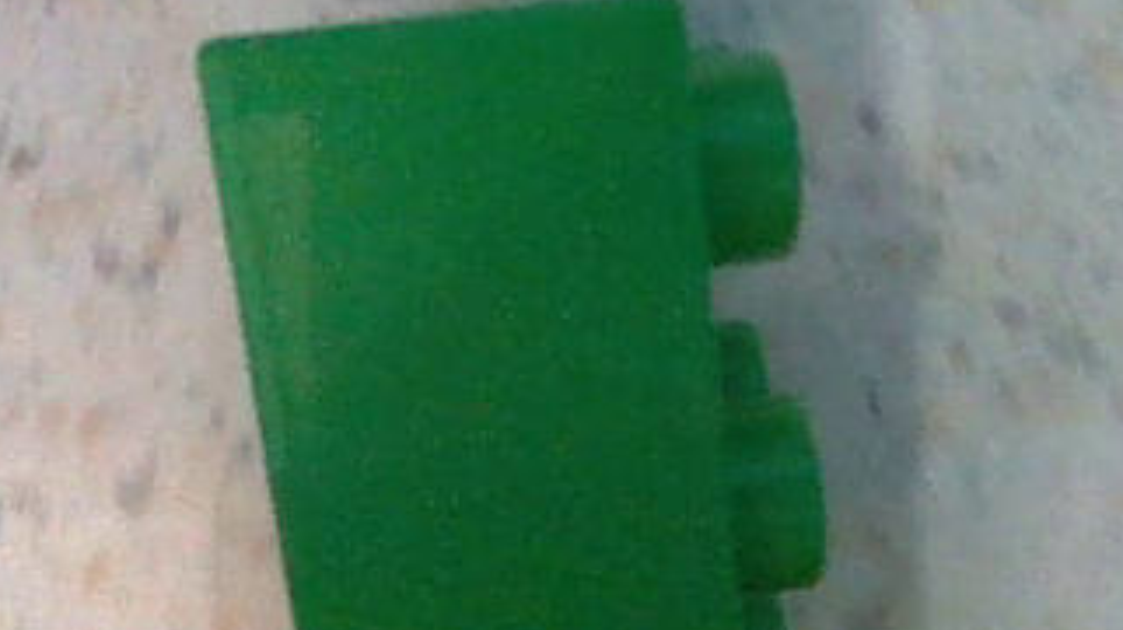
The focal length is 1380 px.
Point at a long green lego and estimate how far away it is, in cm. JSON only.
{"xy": [544, 477], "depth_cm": 6.4}
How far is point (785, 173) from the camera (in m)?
0.068
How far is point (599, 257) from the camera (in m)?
0.062
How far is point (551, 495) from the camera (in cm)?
6.4
